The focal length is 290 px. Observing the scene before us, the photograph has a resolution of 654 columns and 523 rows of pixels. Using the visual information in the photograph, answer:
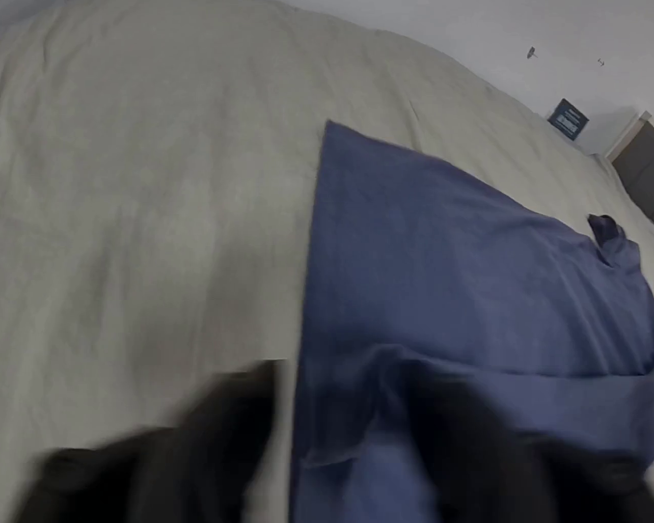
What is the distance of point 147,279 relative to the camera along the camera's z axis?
0.463ft

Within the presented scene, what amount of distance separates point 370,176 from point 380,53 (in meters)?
0.413

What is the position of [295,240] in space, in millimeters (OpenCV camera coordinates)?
(-20, -13, 180)

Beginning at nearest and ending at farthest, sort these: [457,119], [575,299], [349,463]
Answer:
[349,463], [575,299], [457,119]

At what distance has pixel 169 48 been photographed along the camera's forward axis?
266mm

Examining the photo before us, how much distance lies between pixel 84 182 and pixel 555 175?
2.200ft

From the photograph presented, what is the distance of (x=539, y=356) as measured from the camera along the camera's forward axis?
18.6 cm

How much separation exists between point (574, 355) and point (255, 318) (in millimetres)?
277

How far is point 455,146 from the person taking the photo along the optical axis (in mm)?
317

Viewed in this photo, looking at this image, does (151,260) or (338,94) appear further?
(338,94)

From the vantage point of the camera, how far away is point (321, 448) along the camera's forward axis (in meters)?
0.115

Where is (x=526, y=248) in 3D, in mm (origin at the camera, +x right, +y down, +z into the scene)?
(199, -9, 245)

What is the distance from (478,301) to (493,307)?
0.054 feet

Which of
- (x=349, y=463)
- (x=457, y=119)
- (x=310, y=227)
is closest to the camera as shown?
(x=349, y=463)

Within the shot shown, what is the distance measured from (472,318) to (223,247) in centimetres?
17.1

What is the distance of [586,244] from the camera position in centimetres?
30.1

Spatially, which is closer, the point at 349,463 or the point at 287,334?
the point at 349,463

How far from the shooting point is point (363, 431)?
0.121 m

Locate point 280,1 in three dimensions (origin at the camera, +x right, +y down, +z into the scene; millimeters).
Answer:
(-131, -686, 555)

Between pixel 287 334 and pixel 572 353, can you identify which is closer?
pixel 287 334

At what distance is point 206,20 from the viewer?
34.8 cm

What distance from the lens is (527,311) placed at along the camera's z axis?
0.206 metres

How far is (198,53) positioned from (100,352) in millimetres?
345
